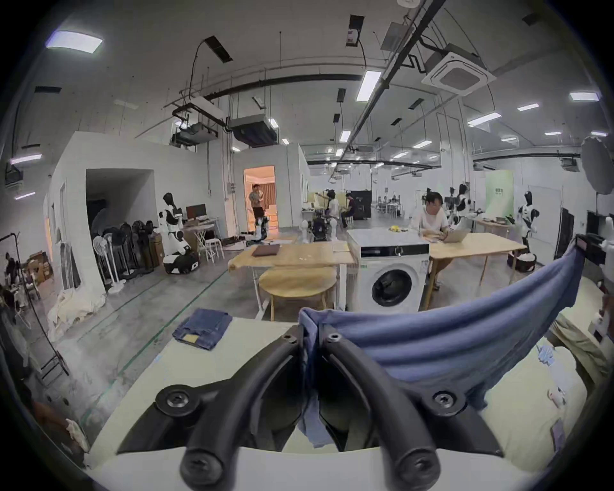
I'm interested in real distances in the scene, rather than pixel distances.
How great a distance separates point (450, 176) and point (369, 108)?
361.3cm

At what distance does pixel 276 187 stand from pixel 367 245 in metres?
5.204

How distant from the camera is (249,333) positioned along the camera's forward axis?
0.785m

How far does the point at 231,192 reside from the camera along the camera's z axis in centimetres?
562.1

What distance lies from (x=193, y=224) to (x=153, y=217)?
1125 mm

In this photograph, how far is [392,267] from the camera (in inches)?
48.48

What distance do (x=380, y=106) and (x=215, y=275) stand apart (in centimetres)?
832.8

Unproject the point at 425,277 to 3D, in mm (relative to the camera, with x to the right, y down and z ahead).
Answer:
(945, 255, 1253)

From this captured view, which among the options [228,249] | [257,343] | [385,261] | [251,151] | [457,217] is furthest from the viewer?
[251,151]

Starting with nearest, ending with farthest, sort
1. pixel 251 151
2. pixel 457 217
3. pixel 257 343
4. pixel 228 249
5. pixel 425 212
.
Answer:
pixel 257 343 < pixel 425 212 < pixel 457 217 < pixel 228 249 < pixel 251 151

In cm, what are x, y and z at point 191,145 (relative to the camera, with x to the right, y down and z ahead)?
(-374.9, -324.9, 453.4)

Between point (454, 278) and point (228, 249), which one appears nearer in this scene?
point (454, 278)

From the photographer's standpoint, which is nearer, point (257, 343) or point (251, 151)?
point (257, 343)

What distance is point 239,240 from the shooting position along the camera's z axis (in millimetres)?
5264

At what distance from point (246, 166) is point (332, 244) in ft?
17.360

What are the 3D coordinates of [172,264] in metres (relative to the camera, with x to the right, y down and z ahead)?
(-2.455, 0.328, 2.725)

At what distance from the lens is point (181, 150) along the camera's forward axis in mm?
3962

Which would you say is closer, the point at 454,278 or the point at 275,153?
the point at 454,278

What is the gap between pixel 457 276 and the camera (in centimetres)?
226.5

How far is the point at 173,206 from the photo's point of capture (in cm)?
272.7

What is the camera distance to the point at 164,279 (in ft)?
8.756

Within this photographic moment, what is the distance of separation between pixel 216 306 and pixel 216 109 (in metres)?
3.907

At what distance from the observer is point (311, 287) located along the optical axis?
5.002 feet
